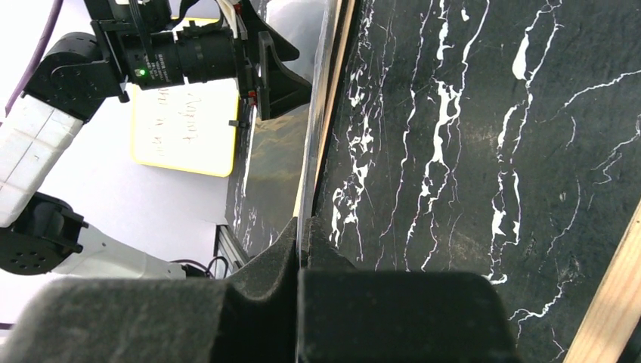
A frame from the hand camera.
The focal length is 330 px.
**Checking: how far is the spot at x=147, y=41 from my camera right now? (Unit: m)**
Estimated at 0.312 m.

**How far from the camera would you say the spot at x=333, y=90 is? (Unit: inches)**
Close to 15.8 in.

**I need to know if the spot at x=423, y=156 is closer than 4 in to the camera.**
no

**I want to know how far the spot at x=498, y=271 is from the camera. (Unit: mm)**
It's roughly 202 mm from the lens.

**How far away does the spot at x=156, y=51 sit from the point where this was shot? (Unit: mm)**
I'd estimate 328 mm.

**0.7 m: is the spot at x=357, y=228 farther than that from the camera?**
no

